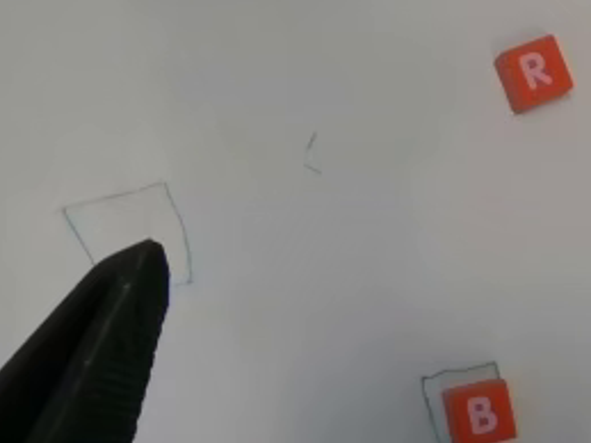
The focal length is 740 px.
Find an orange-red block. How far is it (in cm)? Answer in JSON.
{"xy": [478, 403], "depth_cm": 35.8}
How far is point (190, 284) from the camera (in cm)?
35.2
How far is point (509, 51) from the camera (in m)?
0.370
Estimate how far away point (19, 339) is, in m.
0.338
